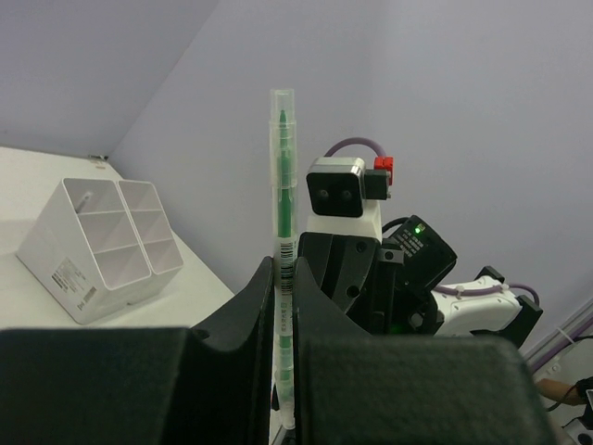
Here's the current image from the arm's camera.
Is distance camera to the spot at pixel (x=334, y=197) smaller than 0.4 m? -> yep
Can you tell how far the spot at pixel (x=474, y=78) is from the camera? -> 0.732 m
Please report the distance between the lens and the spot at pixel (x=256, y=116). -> 0.849 m
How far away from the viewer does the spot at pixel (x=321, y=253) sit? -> 0.254 m
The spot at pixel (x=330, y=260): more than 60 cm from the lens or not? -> nope
